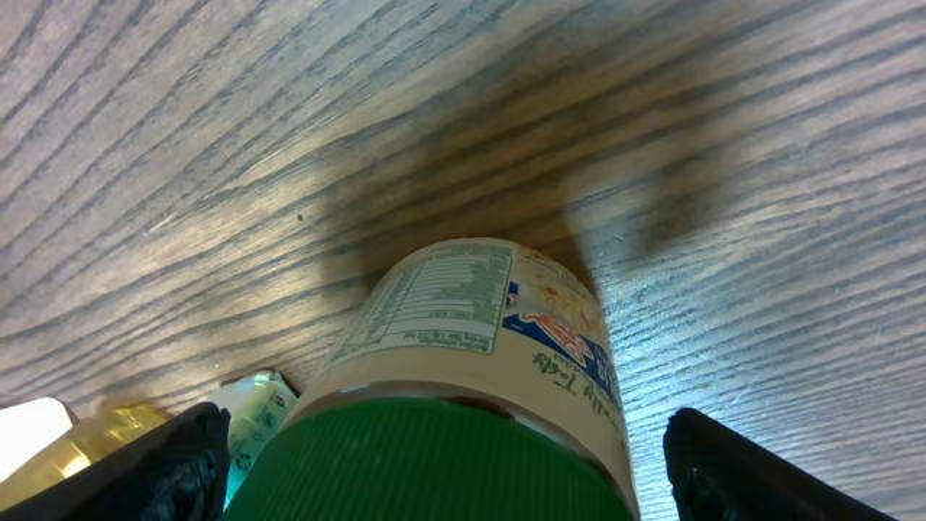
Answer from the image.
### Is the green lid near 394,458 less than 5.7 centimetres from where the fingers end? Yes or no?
yes

